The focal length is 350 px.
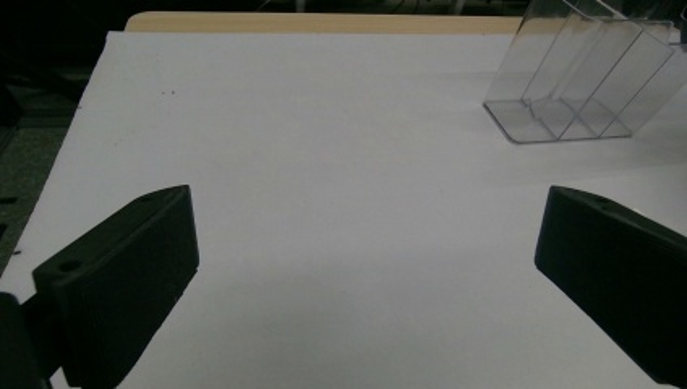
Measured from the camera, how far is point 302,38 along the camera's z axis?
0.37 meters

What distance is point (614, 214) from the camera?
76mm

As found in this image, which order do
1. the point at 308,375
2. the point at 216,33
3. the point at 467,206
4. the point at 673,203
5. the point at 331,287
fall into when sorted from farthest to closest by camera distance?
1. the point at 216,33
2. the point at 673,203
3. the point at 467,206
4. the point at 331,287
5. the point at 308,375

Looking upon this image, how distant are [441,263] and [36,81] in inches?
64.75

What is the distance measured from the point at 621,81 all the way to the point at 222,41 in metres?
0.35

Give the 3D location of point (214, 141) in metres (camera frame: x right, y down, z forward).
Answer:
(-0.095, -0.039, 0.259)

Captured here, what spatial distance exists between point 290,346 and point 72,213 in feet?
0.50

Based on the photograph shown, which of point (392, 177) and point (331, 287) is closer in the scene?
point (331, 287)

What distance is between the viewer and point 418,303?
193 millimetres

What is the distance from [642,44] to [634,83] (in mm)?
36

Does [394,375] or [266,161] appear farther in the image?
[266,161]

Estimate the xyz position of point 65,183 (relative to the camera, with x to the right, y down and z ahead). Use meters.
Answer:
(-0.175, -0.007, 0.219)

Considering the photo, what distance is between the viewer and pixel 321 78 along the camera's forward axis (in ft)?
1.07

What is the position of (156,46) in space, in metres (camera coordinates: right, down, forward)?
(-0.178, -0.141, 0.332)

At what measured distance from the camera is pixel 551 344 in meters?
0.19

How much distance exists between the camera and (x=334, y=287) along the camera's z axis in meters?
0.20

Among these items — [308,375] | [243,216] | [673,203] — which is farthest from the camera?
[673,203]

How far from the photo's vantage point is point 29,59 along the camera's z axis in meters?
1.25

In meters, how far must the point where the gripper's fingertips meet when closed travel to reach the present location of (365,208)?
0.12

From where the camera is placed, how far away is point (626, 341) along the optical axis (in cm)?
7.4

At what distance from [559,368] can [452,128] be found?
0.19 m

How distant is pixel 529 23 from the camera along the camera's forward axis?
0.27m

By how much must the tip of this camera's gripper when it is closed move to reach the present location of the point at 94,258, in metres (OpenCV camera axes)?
(-0.052, 0.009, -0.053)

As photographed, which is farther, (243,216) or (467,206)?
(467,206)

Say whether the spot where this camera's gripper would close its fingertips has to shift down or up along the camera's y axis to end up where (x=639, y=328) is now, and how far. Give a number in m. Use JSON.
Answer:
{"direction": "down", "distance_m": 0.025}

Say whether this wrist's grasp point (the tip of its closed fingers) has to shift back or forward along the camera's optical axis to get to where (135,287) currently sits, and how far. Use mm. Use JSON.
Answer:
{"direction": "back", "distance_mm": 45}

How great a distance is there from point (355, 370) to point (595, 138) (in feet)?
0.95
